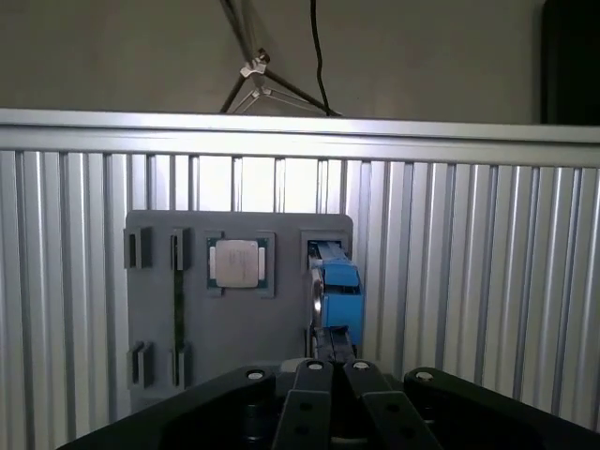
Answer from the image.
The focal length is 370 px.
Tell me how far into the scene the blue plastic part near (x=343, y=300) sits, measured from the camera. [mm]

187 mm

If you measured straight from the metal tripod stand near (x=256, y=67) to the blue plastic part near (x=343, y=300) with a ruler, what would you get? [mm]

715 mm

